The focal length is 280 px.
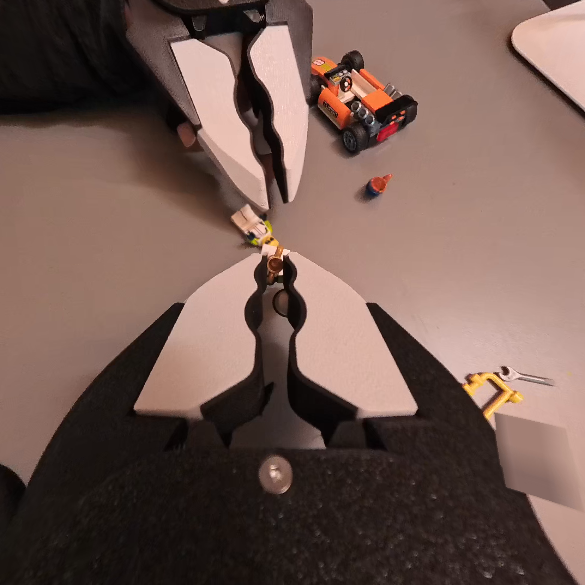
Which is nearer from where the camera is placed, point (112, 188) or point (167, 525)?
point (167, 525)

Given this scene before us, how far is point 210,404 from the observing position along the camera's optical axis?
6.5 centimetres

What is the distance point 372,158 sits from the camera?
0.217 meters

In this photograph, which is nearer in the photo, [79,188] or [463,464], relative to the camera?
[463,464]

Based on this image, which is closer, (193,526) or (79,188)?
(193,526)

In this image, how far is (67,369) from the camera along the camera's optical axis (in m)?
0.177

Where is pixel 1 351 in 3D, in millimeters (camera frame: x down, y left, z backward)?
(39, 195, -180)

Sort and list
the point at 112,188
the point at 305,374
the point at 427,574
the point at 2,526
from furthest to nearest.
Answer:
the point at 112,188 → the point at 2,526 → the point at 305,374 → the point at 427,574

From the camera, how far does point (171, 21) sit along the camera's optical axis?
0.128m

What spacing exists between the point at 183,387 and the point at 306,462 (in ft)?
0.109

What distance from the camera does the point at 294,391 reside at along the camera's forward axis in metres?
0.075

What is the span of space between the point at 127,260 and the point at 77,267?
3.8 centimetres

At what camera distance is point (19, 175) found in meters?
0.223

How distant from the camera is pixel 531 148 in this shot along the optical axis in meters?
0.216

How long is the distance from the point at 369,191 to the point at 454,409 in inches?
6.65

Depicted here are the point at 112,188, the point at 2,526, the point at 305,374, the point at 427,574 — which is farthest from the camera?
the point at 112,188

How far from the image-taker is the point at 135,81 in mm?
226

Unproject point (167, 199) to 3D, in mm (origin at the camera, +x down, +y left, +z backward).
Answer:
(-73, 98, -212)

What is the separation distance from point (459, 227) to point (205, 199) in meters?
0.183

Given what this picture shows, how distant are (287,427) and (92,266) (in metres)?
0.174

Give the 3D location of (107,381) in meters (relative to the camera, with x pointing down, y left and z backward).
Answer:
(0.022, 0.046, -0.069)

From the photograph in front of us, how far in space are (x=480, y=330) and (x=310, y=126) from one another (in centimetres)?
19.3

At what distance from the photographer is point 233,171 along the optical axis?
6.07 inches
